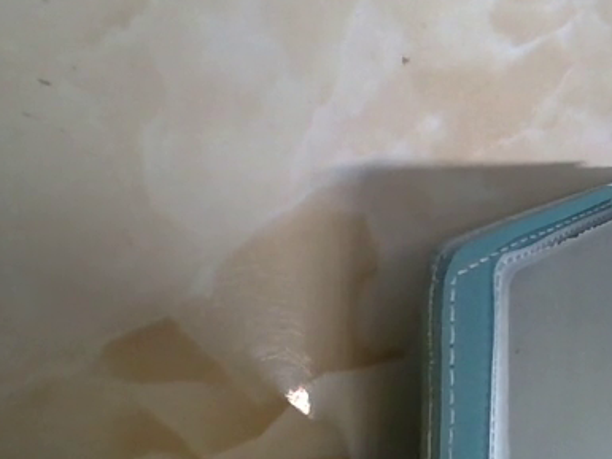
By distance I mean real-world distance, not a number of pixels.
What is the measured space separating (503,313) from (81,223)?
0.183 ft

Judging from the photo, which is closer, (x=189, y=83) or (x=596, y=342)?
(x=189, y=83)

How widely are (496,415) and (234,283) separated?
0.04 meters

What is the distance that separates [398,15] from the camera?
0.09 m

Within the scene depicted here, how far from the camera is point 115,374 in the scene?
71mm

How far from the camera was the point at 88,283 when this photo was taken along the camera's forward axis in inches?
2.68

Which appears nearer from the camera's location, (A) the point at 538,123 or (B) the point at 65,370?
(B) the point at 65,370

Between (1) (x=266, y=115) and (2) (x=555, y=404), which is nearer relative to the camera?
(1) (x=266, y=115)

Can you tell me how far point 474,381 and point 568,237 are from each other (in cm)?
3.1

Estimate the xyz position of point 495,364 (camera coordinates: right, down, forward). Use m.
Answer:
(0.027, 0.019, 0.085)

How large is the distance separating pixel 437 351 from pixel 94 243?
0.04 meters

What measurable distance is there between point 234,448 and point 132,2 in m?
0.05

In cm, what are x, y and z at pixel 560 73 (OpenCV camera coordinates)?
(4.6, -2.8, 11.1)

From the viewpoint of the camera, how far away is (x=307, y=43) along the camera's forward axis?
0.263 feet

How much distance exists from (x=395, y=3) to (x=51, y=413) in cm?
6.8

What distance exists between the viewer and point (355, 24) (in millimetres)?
84

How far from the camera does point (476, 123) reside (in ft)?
0.33

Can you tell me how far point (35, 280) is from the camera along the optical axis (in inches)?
2.56

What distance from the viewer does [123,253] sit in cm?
7.0

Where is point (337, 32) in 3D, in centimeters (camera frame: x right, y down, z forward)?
(0.4, -2.6, 8.3)

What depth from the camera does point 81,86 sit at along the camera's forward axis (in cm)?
6.6
